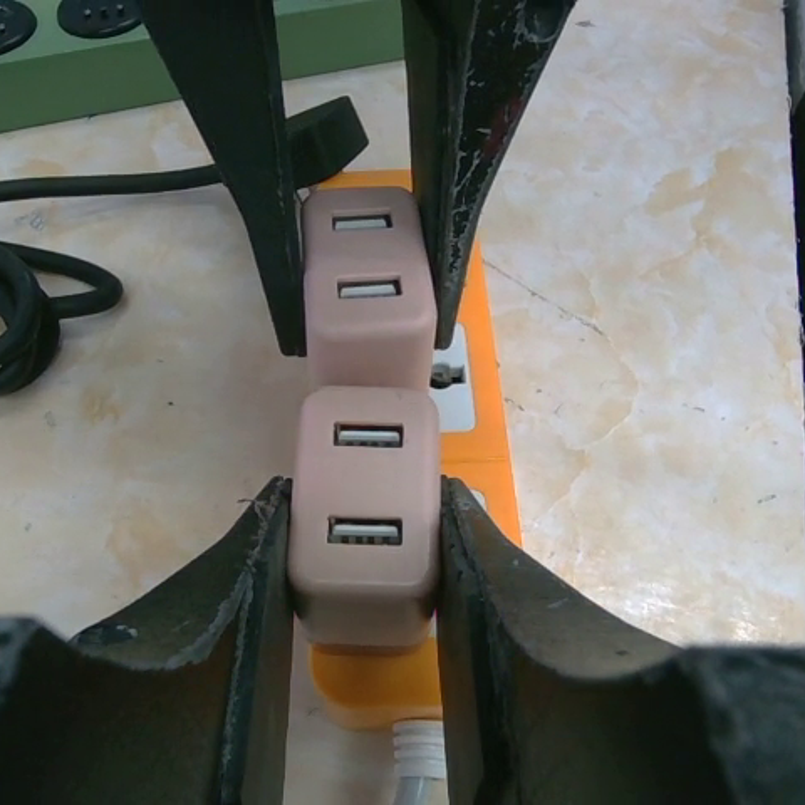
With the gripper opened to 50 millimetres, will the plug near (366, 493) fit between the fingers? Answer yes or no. yes
